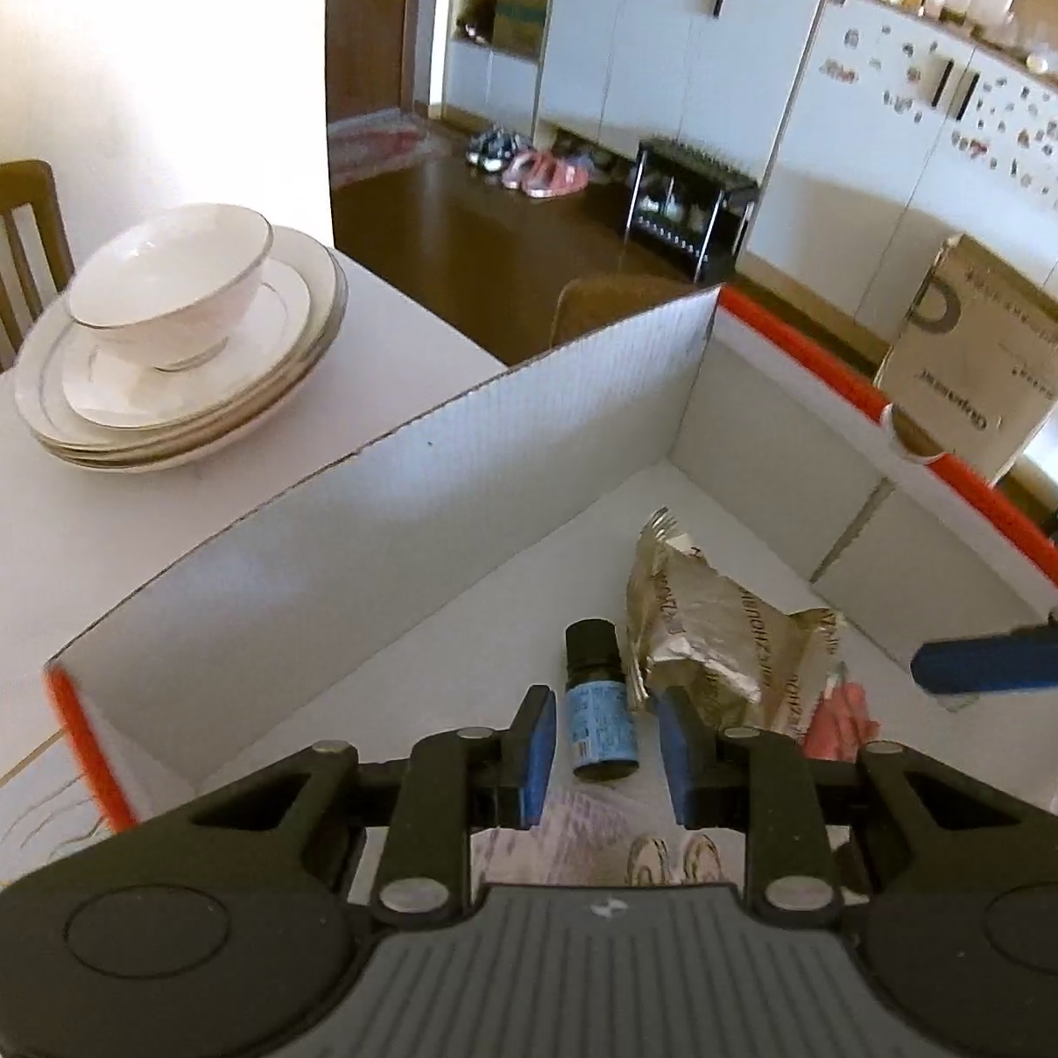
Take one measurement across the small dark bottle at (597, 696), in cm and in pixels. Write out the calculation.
Physical size ≈ 6.2 cm
Edge pixels: (588, 619), (608, 780)
Apparent size = √((608 - 588)² + (780 - 619)²) = 162 px
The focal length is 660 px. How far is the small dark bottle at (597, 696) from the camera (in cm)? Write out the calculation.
Depth = focal length × physical size / apparent size = 660 × 6.2 / 162 = 25.3 cm
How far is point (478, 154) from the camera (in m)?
2.065
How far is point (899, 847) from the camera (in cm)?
6.9
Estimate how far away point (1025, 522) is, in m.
0.212
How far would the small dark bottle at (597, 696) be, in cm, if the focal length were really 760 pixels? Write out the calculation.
Depth = focal length × physical size / apparent size = 760 × 6.2 / 162 = 29.1 cm
